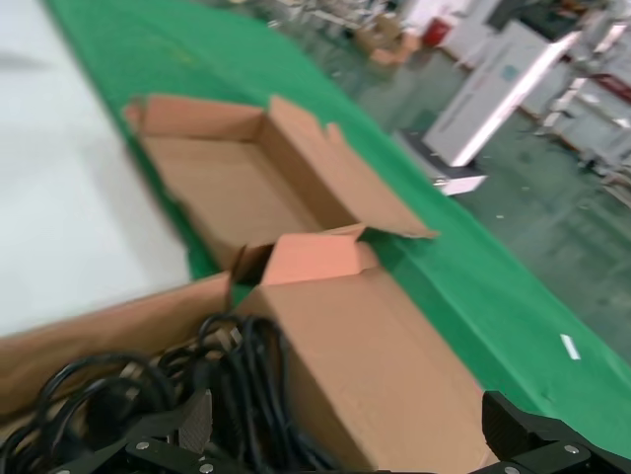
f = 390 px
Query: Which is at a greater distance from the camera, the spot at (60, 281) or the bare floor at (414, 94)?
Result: bare floor at (414, 94)
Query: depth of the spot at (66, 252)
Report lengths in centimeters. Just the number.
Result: 33.3
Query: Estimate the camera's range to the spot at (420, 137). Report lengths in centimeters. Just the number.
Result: 259.8
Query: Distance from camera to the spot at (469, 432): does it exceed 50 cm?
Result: No
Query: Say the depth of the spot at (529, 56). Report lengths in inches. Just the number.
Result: 81.1
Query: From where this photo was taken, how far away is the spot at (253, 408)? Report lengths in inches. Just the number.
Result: 11.0
